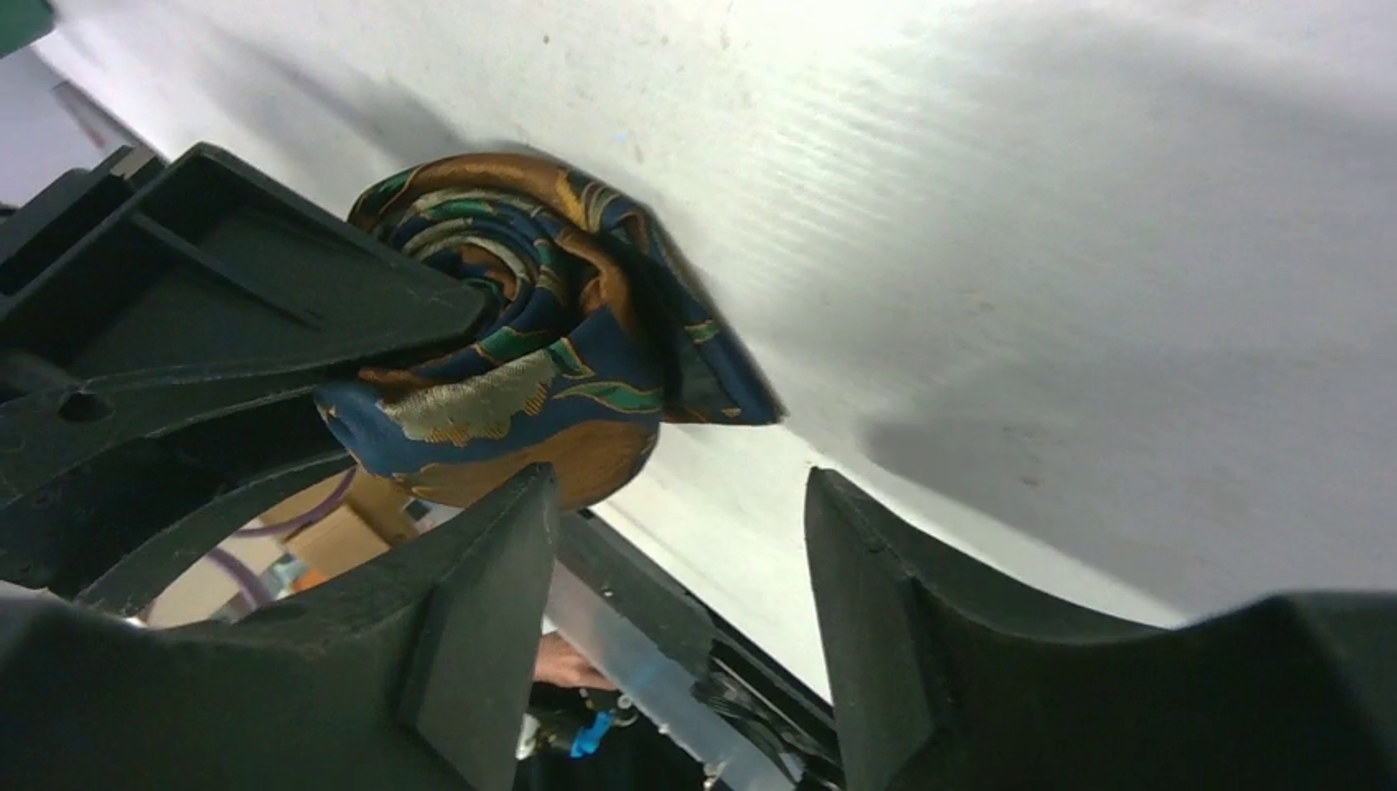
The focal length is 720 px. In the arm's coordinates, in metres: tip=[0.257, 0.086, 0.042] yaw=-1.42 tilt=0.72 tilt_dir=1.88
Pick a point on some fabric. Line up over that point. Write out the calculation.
Fabric: at (598, 355)
Going straight down, the gripper lands at: (757, 402)
Gap right in the picture ≈ -0.028 m
Gap up in the picture ≈ 0.012 m
Picture right, in the arm's axes = (cos(yaw), sin(yaw)) = (cos(-1.42), sin(-1.42)) = (0.150, -0.989)
Picture up, in the arm's axes = (-sin(yaw), cos(yaw)) = (0.989, 0.150)
Move = gap right × picture right + gap up × picture up = -0.028 × (0.150, -0.989) + 0.012 × (0.989, 0.150) = (0.008, 0.029) m
Goal = tip + move = (0.257, 0.086) + (0.008, 0.029) = (0.265, 0.115) m
Distance to move = √(0.008² + 0.029²) = 0.030 m
Lined up before moving (within 0.02 m)? 0.030 ≥ 0.02, so no
